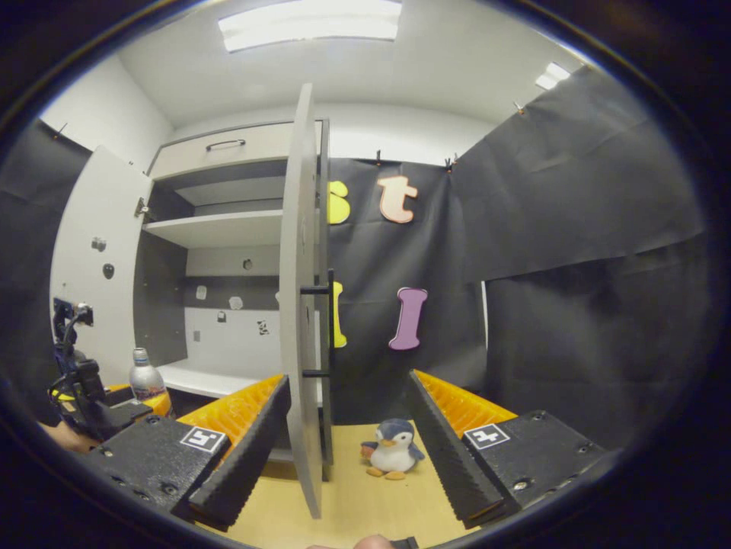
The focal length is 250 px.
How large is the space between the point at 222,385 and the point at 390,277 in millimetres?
818

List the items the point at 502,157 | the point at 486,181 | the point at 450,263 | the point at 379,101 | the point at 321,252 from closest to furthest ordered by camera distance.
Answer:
the point at 321,252, the point at 502,157, the point at 486,181, the point at 450,263, the point at 379,101

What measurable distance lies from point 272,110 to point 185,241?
156.4 cm

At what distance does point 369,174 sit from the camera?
1174 millimetres

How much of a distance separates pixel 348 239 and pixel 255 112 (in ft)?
4.975

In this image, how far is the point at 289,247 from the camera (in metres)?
0.227

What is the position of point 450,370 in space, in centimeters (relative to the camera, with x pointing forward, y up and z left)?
(105.2, -51.9, -42.2)

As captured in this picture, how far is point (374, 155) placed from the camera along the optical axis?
4.030 feet

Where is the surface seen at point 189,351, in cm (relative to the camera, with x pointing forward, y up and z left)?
(66.6, -31.6, 62.6)

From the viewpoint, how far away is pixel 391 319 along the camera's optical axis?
3.464 ft

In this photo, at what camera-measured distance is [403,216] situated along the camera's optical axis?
1.125m

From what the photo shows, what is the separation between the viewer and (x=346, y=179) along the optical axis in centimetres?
114.0

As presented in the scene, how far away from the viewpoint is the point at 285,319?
217 mm

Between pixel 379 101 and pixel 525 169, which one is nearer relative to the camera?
pixel 525 169

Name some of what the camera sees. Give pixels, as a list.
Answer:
- bottle (143, 374)

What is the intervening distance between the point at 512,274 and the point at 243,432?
937 mm

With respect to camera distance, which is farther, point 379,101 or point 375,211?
point 379,101

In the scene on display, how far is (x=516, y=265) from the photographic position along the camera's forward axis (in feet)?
2.521
